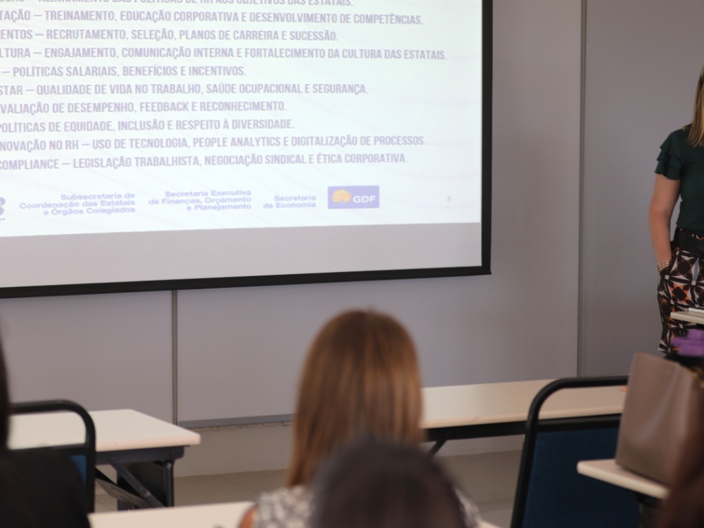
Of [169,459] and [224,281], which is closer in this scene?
[169,459]

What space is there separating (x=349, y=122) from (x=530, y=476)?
2646 mm

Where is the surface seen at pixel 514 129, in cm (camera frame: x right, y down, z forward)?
(81, -67, 536)

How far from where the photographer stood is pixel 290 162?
492cm

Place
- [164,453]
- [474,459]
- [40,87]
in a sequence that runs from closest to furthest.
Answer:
[164,453], [40,87], [474,459]

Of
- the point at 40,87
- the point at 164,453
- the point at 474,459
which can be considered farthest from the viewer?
the point at 474,459

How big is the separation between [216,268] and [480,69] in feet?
5.16

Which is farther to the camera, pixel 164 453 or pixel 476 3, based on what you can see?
pixel 476 3

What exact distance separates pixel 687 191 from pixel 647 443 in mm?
2304

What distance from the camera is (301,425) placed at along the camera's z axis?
1.61m

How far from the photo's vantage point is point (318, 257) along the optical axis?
4999 millimetres

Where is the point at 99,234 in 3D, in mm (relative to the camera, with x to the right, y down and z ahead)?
(-1086, -128, 4689)

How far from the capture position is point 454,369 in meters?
5.35

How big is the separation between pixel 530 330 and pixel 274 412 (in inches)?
53.8

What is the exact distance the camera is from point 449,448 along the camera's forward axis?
217 inches

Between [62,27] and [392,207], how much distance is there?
5.46 feet

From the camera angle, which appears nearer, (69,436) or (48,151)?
(69,436)

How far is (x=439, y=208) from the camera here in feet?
16.9

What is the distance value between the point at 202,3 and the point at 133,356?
5.23 feet

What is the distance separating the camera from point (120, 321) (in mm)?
4846

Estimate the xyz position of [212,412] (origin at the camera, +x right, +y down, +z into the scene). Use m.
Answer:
(-0.64, 0.68, 5.01)

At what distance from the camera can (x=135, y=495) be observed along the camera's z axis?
320 cm

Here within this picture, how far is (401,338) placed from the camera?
161 cm
